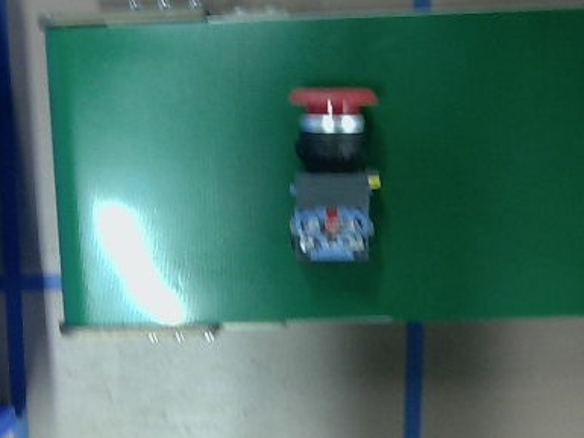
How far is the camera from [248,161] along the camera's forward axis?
1.119 ft

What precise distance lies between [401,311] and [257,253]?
7.6cm

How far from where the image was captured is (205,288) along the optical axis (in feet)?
1.143

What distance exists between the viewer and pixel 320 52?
33.3cm

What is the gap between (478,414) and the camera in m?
0.427

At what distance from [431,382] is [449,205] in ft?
0.437

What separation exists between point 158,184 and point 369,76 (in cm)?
11.4

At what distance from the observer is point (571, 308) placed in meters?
0.346

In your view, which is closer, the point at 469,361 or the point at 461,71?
the point at 461,71

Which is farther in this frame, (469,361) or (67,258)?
(469,361)

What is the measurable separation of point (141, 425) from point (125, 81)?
21.5 cm

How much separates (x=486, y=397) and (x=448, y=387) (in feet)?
0.078

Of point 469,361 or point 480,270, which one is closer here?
point 480,270

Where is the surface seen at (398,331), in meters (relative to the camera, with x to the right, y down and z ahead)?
(0.063, 0.067, 0.421)

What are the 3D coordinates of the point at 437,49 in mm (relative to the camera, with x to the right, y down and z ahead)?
(68, -80, 332)

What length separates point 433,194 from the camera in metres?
0.342

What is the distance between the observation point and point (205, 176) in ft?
1.122

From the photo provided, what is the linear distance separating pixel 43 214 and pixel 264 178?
0.151 m

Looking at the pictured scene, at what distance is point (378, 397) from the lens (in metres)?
0.426

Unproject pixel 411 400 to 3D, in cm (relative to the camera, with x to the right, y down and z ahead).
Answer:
(7.2, 11.0, 42.6)

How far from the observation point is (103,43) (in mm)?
331
